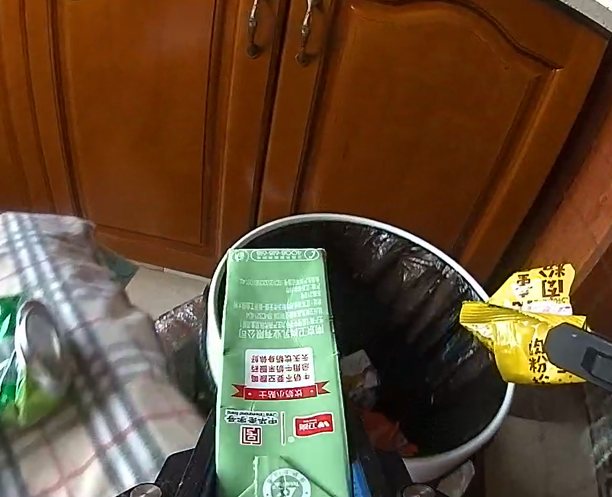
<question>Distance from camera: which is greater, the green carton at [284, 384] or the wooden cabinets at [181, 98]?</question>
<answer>wooden cabinets</answer>
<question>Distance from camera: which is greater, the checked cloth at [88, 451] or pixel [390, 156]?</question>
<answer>pixel [390, 156]</answer>
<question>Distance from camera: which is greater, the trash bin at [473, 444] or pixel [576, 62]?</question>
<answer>pixel [576, 62]</answer>
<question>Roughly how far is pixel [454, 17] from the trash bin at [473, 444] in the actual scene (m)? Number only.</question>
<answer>0.524</answer>
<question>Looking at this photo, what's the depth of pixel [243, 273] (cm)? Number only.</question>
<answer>12.3</answer>
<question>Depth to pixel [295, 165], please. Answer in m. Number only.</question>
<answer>0.664</answer>
